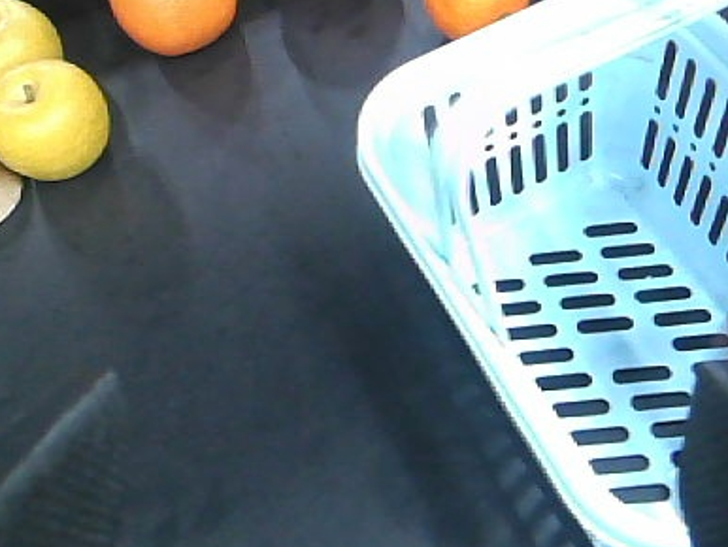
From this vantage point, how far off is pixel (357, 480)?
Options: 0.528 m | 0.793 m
0.528 m
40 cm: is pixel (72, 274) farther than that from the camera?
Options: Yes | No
Yes
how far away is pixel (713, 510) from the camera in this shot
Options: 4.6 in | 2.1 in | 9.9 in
4.6 in
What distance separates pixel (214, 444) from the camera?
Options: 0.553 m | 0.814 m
0.553 m
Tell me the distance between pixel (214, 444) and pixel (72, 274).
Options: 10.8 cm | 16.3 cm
16.3 cm
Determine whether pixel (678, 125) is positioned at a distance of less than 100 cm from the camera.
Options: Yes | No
Yes
